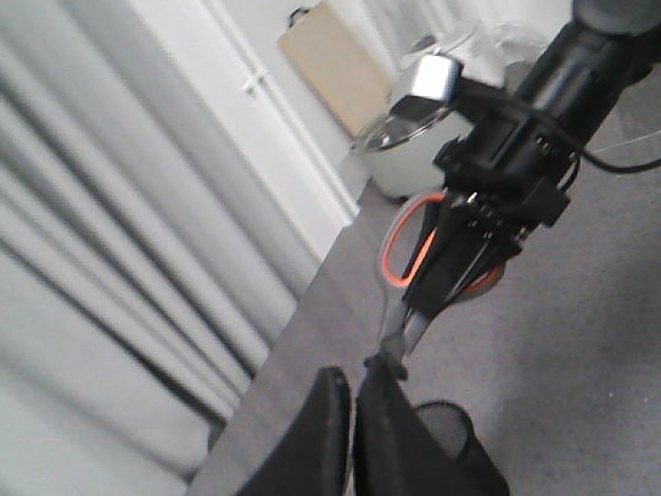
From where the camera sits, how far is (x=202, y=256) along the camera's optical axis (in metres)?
0.934

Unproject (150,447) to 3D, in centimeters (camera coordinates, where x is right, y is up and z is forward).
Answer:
(-23.8, -26.4, 81.5)

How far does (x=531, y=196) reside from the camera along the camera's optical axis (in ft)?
1.092

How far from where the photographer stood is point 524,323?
72.6cm

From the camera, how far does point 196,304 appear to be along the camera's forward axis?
90.3 centimetres

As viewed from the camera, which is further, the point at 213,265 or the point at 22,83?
the point at 213,265

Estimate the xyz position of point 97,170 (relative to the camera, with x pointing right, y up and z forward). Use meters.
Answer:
(-0.299, 0.100, 0.788)

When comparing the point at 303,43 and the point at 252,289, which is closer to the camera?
the point at 252,289

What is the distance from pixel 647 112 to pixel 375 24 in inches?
23.21

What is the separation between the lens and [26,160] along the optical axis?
0.720m

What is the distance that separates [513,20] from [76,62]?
33.51 inches

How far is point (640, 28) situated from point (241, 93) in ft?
2.574

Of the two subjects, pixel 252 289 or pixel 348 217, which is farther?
pixel 348 217

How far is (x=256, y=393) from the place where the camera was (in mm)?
901

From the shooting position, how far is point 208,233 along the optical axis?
3.091ft

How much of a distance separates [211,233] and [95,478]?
14.93 inches

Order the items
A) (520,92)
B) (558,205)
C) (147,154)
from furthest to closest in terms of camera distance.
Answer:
(147,154) > (520,92) > (558,205)

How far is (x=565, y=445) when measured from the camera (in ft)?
1.863

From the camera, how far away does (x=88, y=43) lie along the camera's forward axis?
822mm

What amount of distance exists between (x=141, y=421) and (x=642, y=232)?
68.9 cm

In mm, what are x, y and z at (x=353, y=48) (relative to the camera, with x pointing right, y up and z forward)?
(48, 409, 1227)

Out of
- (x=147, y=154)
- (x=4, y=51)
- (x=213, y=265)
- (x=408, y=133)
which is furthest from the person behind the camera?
(x=408, y=133)

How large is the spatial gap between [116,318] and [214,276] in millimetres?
205
